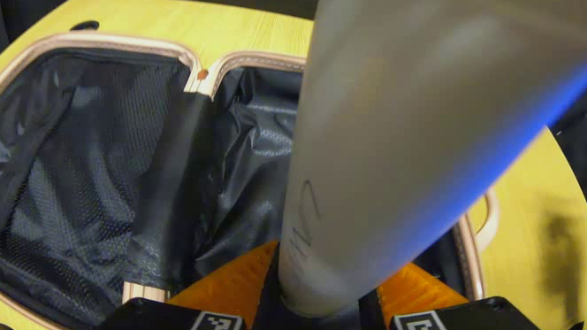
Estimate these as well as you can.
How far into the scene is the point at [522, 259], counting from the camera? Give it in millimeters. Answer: Close to 264 mm.
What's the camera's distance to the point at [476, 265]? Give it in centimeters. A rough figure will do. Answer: Depth: 18 cm.
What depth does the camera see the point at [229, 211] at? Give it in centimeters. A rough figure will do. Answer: It's about 22 cm away.
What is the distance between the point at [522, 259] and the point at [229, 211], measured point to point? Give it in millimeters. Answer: It's about 369 mm.
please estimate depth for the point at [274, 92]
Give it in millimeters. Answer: It's roughly 288 mm from the lens.
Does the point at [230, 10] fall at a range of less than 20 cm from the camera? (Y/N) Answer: N
